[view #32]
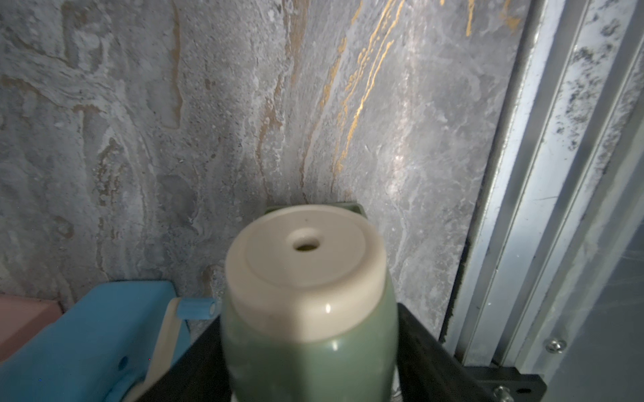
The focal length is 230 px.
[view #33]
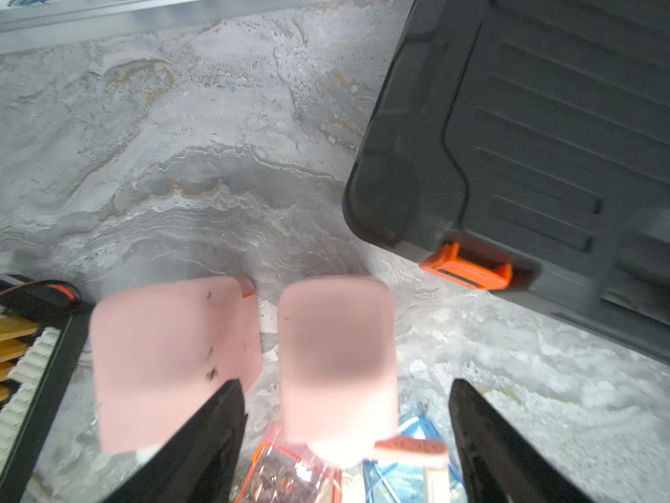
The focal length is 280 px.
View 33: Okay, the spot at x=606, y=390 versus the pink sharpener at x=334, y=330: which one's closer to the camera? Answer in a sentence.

Comparing the spot at x=606, y=390 and the pink sharpener at x=334, y=330, the smaller distance from the camera belongs to the pink sharpener at x=334, y=330.

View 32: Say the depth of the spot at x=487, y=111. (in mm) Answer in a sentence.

The distance between the lens and the spot at x=487, y=111 is 112mm.

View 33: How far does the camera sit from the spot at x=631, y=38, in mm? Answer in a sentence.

The spot at x=631, y=38 has a depth from the camera of 124mm.

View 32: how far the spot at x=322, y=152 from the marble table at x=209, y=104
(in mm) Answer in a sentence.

From the spot at x=322, y=152 to the marble table at x=209, y=104 it is 61mm.

